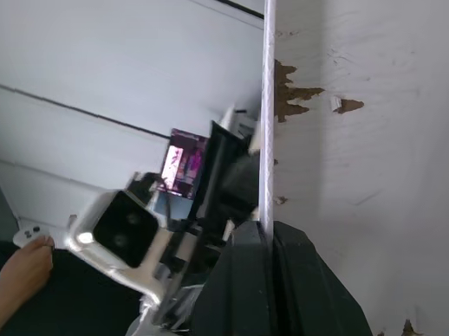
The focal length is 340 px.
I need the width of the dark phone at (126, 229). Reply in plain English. The breadth of the dark phone at (126, 229) is about 3.4cm.
